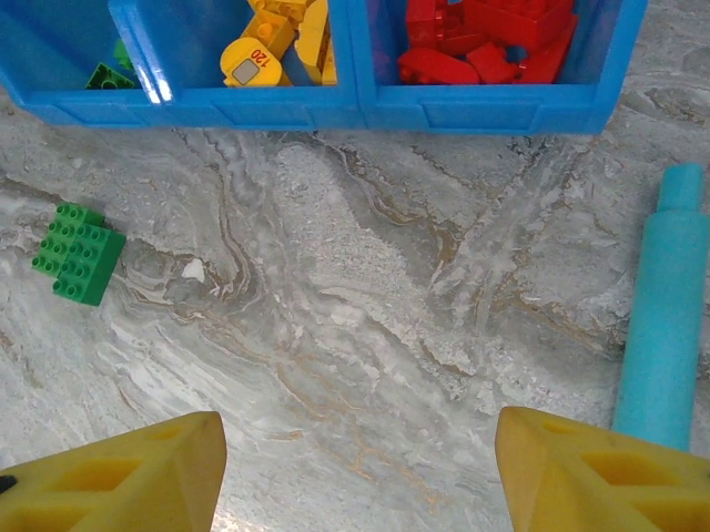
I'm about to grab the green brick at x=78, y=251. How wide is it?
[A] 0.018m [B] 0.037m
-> [B]
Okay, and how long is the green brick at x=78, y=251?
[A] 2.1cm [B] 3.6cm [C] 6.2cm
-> [C]
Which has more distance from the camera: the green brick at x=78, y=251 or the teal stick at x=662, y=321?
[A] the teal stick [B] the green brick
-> [B]
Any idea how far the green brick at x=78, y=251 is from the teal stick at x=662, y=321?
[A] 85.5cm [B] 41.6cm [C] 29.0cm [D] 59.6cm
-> [B]
